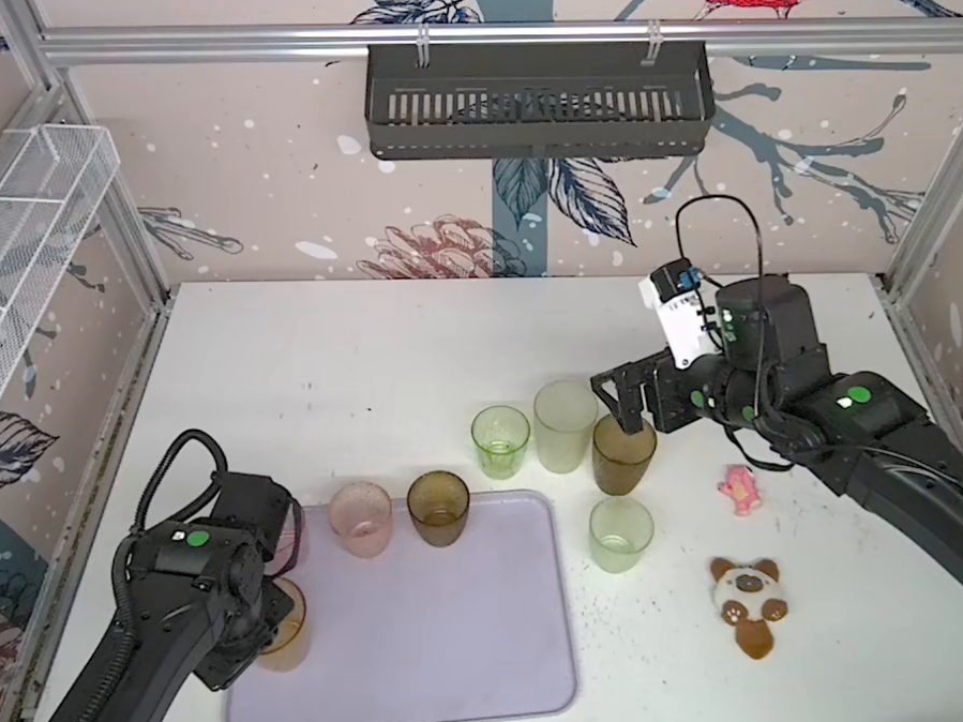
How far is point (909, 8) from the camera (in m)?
0.938
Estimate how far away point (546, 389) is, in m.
0.966
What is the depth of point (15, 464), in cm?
92.7
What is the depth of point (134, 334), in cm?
123.1
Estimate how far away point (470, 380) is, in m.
1.103
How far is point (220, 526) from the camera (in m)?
0.647
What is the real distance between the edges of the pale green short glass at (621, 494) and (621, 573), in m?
0.094
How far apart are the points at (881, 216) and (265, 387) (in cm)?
94.9
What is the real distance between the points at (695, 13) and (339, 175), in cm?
52.3
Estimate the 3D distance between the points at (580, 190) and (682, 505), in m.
0.478
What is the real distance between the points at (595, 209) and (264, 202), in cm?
49.2
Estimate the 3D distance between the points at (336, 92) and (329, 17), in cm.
9.5
